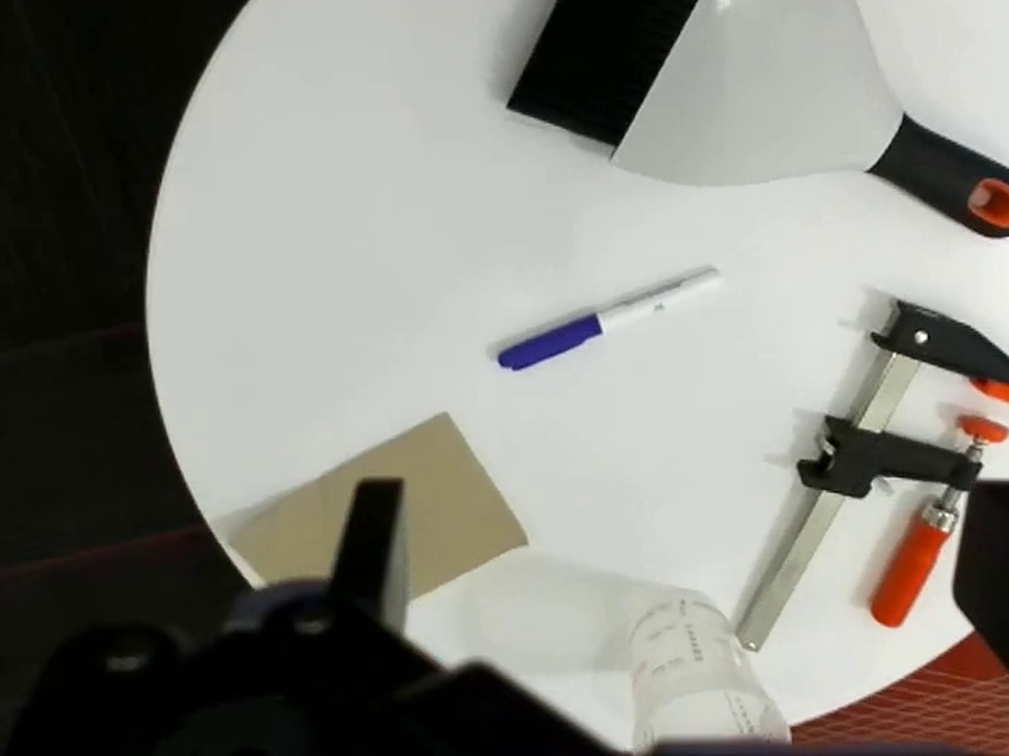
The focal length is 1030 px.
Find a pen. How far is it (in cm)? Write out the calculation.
Location: (650, 301)
Opposite edges: (500, 363), (720, 273)
Apparent size = sqrt((720 - 500)^2 + (363 - 273)^2) = 238 px
True size: about 13.7 cm
Depth = focal length * true size / apparent size = 1030 * 13.7 / 238 = 59.3 cm
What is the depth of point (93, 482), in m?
1.398
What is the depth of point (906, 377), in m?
0.615
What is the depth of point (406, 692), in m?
0.096
